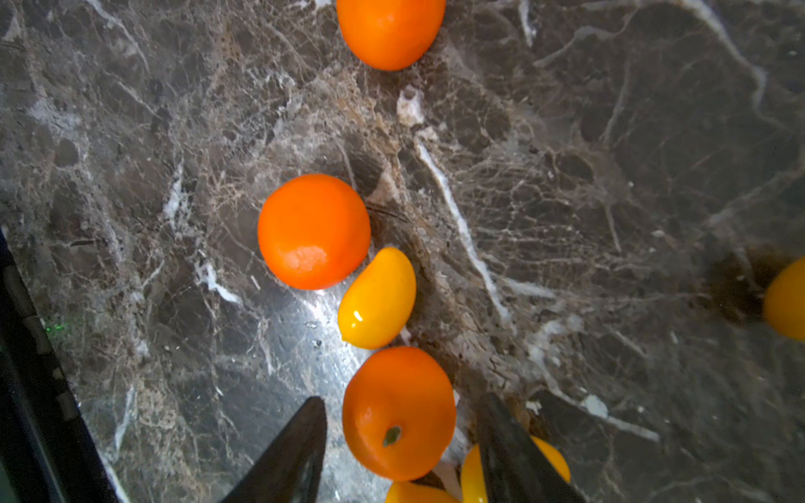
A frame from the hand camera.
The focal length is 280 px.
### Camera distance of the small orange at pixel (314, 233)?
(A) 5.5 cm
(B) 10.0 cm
(B)

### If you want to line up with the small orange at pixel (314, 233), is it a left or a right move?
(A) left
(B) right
(A)

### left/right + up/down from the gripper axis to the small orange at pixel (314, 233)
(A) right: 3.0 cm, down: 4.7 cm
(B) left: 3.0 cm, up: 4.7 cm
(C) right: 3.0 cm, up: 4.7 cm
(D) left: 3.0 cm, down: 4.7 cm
(B)

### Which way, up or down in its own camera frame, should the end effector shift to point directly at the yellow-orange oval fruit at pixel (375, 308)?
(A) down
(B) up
(B)

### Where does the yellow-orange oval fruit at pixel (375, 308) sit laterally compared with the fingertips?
Left: 0.9 cm

